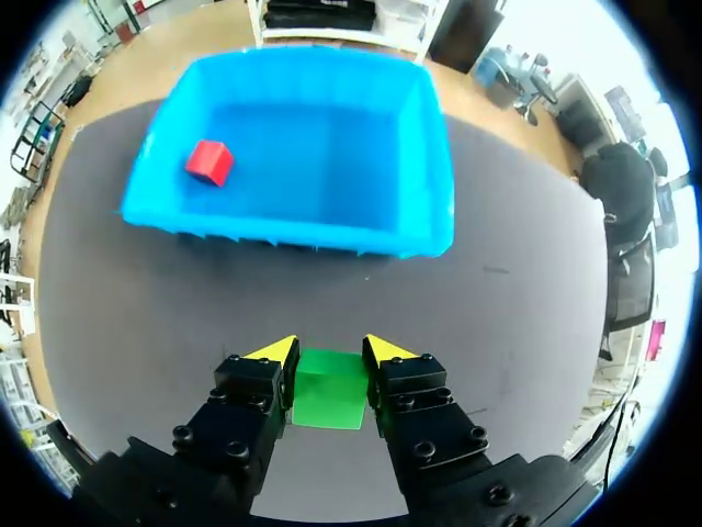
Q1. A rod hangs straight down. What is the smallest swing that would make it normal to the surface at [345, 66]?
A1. 86 degrees

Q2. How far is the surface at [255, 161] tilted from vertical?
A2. 89 degrees

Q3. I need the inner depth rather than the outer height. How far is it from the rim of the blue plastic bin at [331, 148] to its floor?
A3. 69 mm

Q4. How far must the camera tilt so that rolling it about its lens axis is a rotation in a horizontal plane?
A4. 9 degrees

